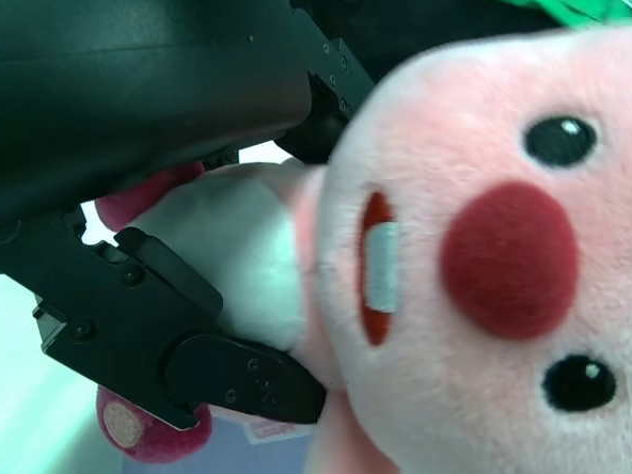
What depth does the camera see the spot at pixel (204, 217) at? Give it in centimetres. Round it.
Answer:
In this image, the depth of the spot at pixel (204, 217) is roughly 10cm.
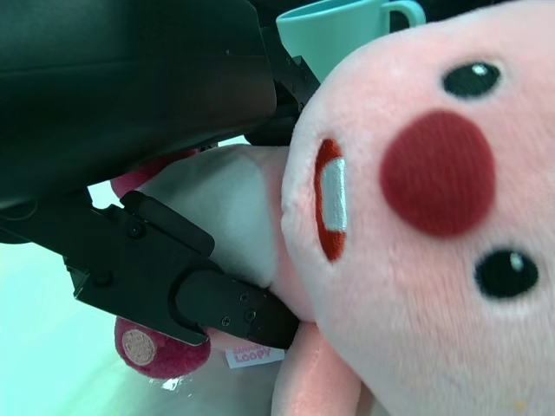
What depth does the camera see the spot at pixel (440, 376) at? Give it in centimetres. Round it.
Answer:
In this image, the depth of the spot at pixel (440, 376) is roughly 6cm.
